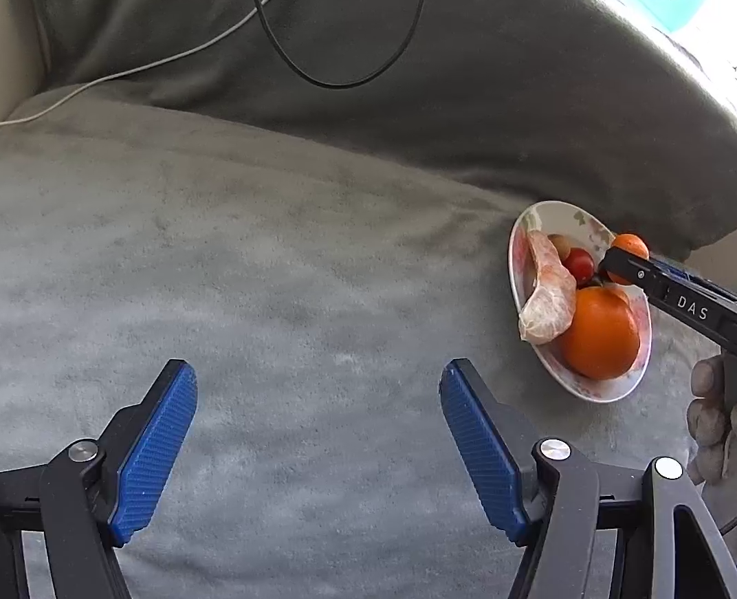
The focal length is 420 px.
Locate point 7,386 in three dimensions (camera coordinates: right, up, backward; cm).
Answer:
(-20.1, -5.7, -17.2)

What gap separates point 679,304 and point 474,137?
0.228m

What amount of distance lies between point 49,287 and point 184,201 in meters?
0.107

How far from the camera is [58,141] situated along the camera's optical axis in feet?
0.764

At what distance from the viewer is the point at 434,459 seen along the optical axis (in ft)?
0.825

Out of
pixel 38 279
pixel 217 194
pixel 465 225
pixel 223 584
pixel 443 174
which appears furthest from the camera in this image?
pixel 443 174

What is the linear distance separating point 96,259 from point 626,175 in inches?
18.40

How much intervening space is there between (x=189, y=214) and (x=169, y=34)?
15.1cm

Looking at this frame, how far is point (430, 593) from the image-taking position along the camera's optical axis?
213 millimetres

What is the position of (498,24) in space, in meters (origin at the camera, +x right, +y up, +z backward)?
(0.098, 0.189, -0.243)

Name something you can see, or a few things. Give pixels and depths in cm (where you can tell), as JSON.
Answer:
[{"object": "flowered plate", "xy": [537, 216], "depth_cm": 33.3}, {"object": "darker grey cushion", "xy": [465, 72], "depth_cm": 28.4}, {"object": "small red fruit", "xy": [578, 263], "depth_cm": 32.9}, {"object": "white cable", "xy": [66, 100]}, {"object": "grey blanket", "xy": [203, 292], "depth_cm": 24.1}, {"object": "small tangerine", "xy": [632, 244], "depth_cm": 26.5}]

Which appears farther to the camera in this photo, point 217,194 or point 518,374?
point 518,374

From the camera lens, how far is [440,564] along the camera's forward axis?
0.222 metres

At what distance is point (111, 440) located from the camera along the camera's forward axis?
7.4cm

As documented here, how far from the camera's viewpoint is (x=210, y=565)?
0.595 ft

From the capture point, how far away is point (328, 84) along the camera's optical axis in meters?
0.298

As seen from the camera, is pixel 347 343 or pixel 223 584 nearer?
pixel 223 584

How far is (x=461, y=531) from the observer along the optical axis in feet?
0.771
